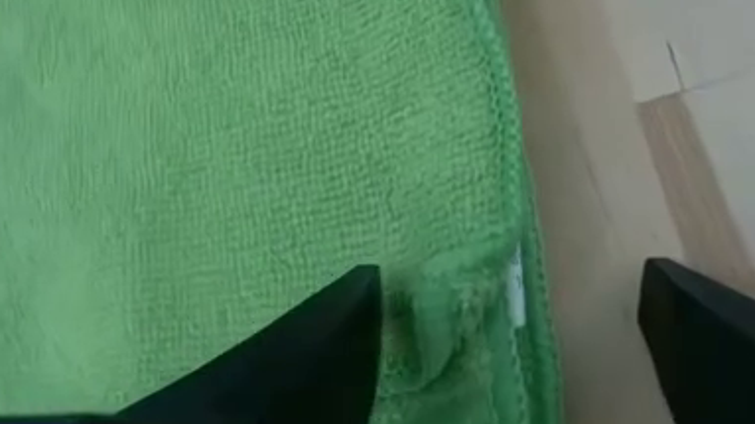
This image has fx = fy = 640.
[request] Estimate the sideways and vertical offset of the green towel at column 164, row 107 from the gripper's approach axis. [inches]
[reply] Go 2.8 in left and 0.9 in up.
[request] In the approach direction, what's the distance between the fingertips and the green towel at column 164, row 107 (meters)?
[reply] That'd be 0.037 m.
